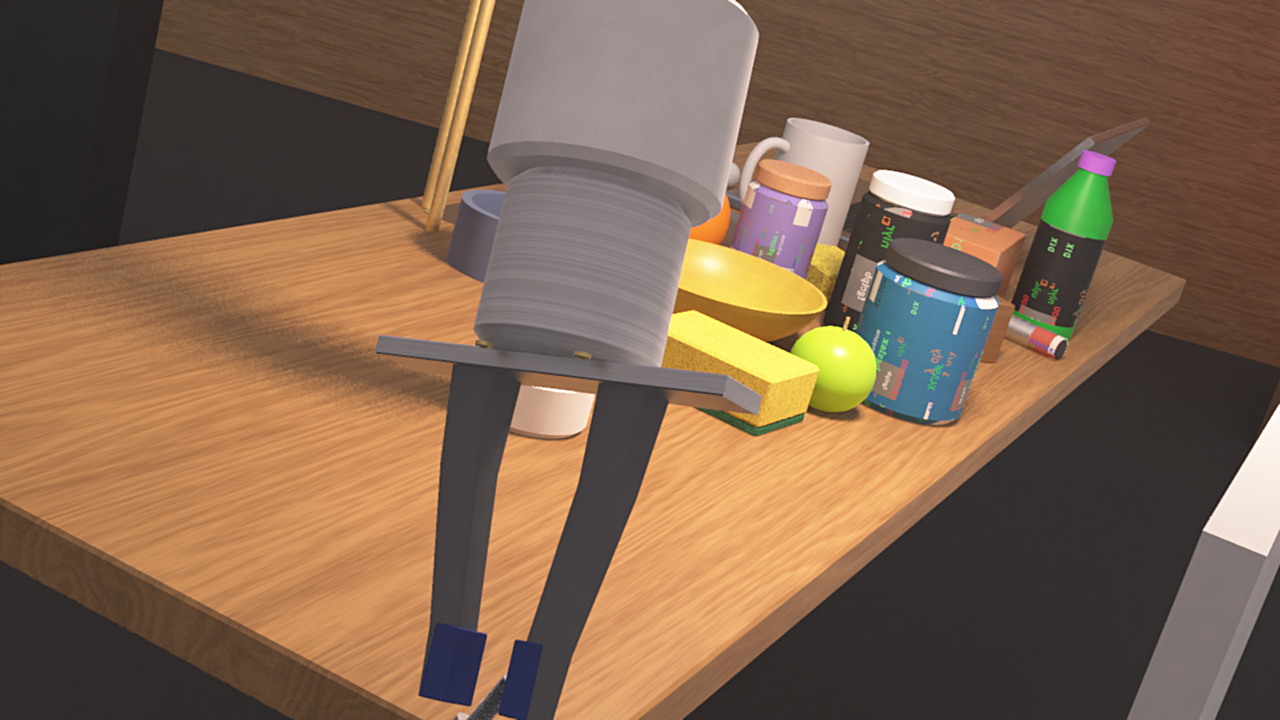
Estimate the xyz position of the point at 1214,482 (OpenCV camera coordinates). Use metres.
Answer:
(1.120, 0.239, 3.517)

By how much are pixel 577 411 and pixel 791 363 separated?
7.45 inches

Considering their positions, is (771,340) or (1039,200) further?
(1039,200)

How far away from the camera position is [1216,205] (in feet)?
14.885

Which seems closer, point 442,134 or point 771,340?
point 771,340

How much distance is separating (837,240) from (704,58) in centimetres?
114.4

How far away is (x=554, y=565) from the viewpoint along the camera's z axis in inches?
19.92

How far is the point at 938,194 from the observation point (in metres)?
1.367

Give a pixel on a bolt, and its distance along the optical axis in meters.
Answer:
(487, 704), 0.510 meters

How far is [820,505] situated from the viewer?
3.461 ft

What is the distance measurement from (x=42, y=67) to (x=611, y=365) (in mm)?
2233

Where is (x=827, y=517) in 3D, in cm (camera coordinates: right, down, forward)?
(10.8, 9.1, 104.0)

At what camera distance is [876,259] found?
137.0 cm

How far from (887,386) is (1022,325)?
0.333m

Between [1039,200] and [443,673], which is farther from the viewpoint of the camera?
[1039,200]

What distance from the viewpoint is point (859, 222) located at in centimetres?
138.3

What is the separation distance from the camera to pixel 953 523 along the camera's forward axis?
9.530ft

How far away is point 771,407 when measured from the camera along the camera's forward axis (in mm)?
1138

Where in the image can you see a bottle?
[1066, 248]
